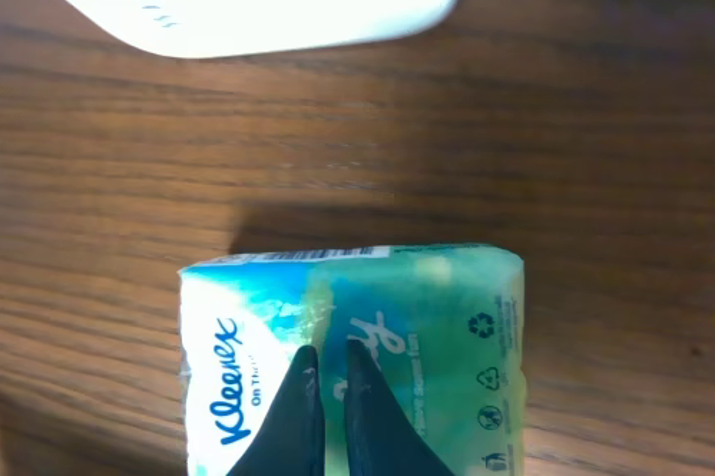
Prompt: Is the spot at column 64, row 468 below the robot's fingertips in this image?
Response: Yes.

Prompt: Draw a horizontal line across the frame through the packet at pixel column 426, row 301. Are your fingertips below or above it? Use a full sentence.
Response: The fingertips appear below the packet at pixel column 426, row 301 in the frame.

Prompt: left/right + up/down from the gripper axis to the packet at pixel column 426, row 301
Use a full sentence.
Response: Getting the TCP in line with the packet at pixel column 426, row 301 takes 2.1 cm to the right and 1.7 cm up.

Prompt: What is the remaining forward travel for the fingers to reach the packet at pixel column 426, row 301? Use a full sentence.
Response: Along the tool axis, the packet at pixel column 426, row 301 sits beyond the tool tip by 0.5 cm.

